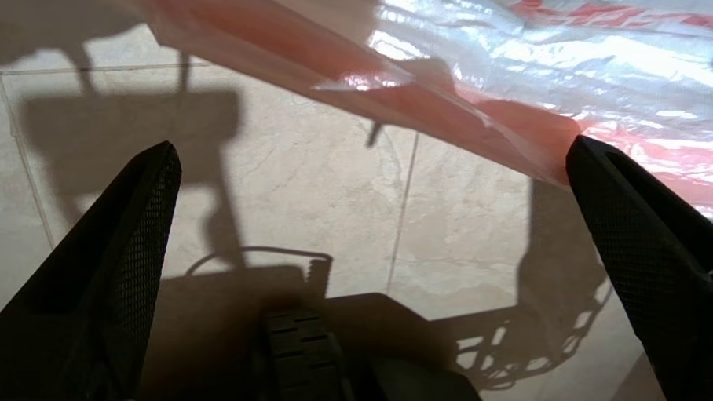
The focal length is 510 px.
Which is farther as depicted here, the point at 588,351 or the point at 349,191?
the point at 588,351

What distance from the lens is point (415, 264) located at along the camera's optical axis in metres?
0.545

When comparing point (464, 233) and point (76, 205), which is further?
point (464, 233)

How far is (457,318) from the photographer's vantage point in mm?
628

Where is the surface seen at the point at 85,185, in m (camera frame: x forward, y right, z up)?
(0.375, -0.208, 0.011)

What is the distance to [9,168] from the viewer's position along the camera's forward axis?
1.145ft

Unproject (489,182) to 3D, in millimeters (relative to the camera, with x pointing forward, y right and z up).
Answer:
(507, 129, 18)

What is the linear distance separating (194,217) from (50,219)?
10.9cm

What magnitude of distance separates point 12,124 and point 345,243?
0.294 m

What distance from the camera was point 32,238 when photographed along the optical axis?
38.9 centimetres

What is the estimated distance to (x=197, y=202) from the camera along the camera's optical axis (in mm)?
416

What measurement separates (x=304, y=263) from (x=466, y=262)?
0.613 ft

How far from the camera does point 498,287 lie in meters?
0.615

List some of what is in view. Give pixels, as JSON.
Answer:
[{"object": "new bag", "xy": [532, 64]}]

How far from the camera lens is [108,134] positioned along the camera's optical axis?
1.172ft

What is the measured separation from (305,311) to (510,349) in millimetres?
350

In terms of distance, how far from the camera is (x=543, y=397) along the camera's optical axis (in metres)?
0.829

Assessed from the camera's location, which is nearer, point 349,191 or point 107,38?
point 107,38
